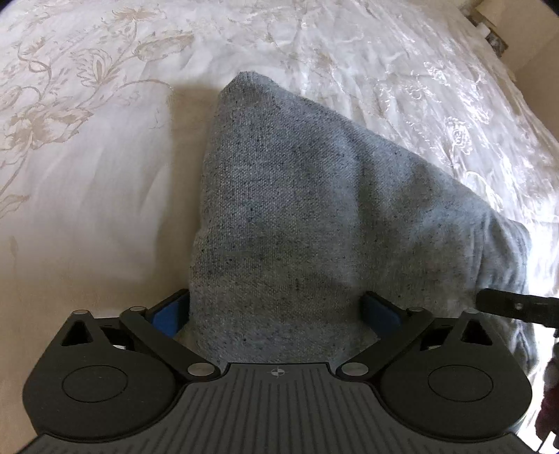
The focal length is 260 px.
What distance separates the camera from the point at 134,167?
13.0 centimetres

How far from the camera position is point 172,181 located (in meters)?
0.134

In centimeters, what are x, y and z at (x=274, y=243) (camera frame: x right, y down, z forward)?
(-0.2, 0.3, 11.4)

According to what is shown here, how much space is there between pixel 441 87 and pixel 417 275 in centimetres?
28.6

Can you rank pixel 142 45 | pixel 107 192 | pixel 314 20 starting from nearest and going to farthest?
pixel 107 192
pixel 142 45
pixel 314 20

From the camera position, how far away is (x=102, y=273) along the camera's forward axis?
0.111m

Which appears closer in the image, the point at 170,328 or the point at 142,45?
the point at 170,328

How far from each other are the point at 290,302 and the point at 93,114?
0.176 m

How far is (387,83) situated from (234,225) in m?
0.225

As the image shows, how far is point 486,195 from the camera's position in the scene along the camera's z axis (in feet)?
0.693

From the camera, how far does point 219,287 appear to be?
11.0 centimetres

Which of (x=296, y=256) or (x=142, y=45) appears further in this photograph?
(x=142, y=45)

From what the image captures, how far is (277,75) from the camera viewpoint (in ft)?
0.587

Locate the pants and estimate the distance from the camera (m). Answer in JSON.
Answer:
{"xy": [300, 210], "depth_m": 0.123}

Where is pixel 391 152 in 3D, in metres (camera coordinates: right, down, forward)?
(0.071, -0.053, 0.145)

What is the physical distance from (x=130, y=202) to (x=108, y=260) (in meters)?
0.034

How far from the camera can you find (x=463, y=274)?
0.488 ft

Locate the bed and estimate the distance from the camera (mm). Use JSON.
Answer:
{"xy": [87, 175], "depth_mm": 121}

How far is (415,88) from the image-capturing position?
22.9 cm
